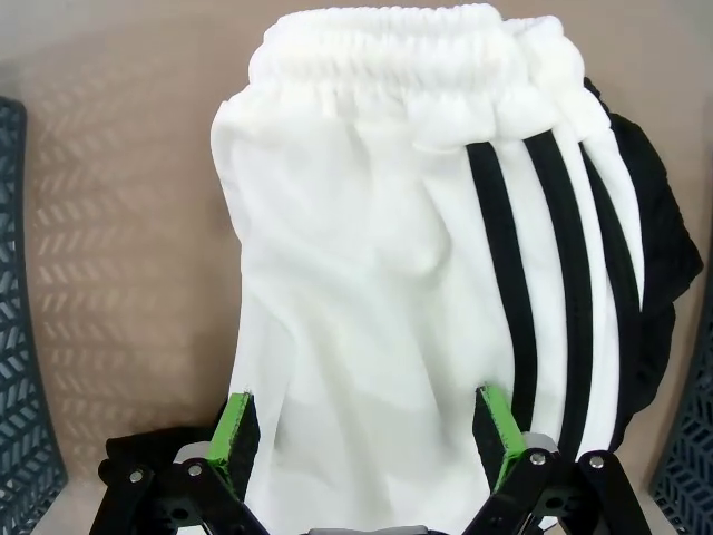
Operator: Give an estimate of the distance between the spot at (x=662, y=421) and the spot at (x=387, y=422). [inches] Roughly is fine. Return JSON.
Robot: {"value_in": 9}
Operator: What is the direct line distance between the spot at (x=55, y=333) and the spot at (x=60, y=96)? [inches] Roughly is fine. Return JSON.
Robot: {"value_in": 6}
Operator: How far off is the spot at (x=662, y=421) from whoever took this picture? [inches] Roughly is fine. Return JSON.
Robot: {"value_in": 8}
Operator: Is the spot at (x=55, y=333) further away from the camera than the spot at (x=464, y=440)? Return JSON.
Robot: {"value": true}
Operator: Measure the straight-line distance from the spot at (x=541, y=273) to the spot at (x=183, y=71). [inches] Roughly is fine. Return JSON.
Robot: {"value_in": 7}
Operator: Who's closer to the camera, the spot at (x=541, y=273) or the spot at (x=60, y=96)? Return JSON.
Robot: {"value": "spot at (x=541, y=273)"}
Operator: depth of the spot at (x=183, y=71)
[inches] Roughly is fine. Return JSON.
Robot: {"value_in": 7}
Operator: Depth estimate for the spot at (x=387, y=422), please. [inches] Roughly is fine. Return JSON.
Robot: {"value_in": 5}
